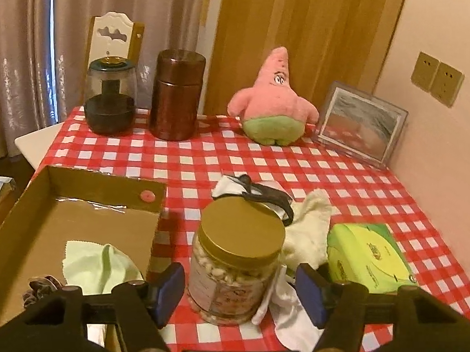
Would lifting the green packet at (363, 254) straight up in the picture leave it on the right side of the image? Answer: Yes.
Of the two ends of the x-interval covering the jar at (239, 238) and the green packet at (363, 254), which, left or right, is set by the jar? Answer: Left.
If this photo were printed as a transparency, would the cardboard box at (62, 206) appear on the right or left when viewed face-up? Answer: Left.
If the robot was trying to centre the green cloth at (94, 267), did its aim overshoot to the left? Answer: No.
